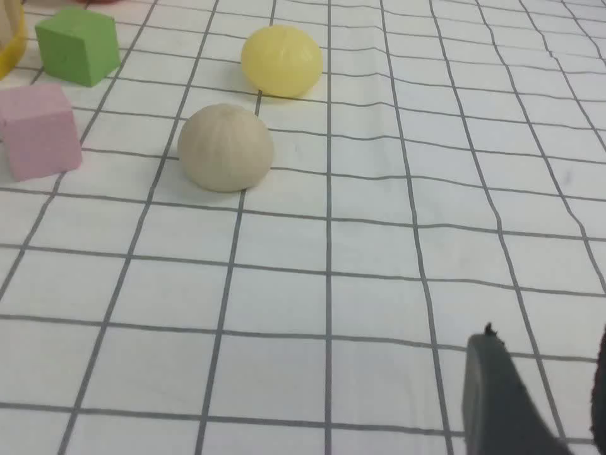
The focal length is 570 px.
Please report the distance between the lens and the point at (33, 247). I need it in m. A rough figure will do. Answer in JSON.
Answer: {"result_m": 0.28}
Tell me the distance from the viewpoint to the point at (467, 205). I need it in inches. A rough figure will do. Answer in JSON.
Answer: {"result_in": 13}
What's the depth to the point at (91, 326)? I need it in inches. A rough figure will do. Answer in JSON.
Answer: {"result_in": 10}
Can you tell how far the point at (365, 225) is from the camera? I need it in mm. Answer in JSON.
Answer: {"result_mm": 318}
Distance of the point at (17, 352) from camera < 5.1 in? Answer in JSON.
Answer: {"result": false}
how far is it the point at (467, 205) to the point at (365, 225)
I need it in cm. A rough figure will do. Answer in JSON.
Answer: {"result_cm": 7}
